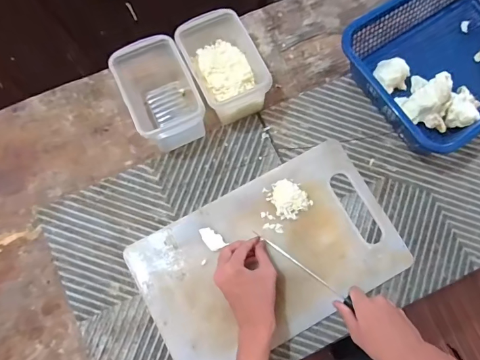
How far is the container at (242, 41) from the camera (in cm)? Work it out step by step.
Edges: (200, 15), (252, 114)
Real span ≈ 18.4 cm
Apparent span = √((252 − 200)² + (114 − 15)²) = 112 px
Focal length ≈ 380 px
Depth = focal length × real span ÷ apparent span = 380 × 18.4 ÷ 112 = 62.4 cm
